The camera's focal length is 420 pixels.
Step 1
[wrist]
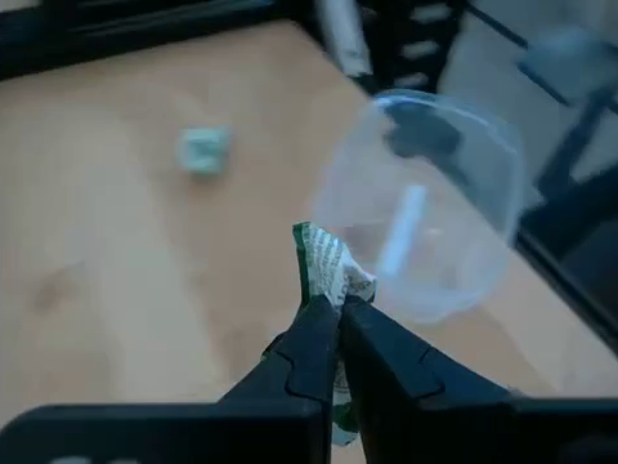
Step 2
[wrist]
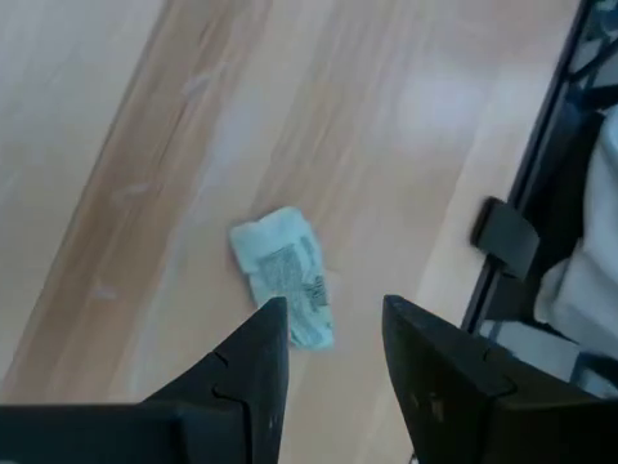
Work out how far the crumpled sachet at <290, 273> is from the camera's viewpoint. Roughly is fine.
The camera is separated from the crumpled sachet at <290, 273> by 16 centimeters.
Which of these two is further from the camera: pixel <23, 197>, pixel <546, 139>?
Out of pixel <23, 197> and pixel <546, 139>, the one further from the camera is pixel <546, 139>.
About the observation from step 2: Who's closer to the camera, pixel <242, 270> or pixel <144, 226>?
Of the two, pixel <242, 270> and pixel <144, 226>, the one nearest the camera is pixel <144, 226>.
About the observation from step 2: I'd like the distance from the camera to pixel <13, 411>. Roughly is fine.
From the lens, pixel <13, 411> is about 3 centimeters away.
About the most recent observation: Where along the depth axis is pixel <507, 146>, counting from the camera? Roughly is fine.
Along the camera's viewing axis, pixel <507, 146> is 24 centimeters out.
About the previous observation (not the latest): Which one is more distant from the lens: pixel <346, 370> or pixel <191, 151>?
Seen from the camera, of pixel <346, 370> and pixel <191, 151> the further one is pixel <191, 151>.
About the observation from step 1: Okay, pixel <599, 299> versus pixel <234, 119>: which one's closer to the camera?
Looking at pixel <599, 299> and pixel <234, 119>, the camera sits closer to pixel <599, 299>.
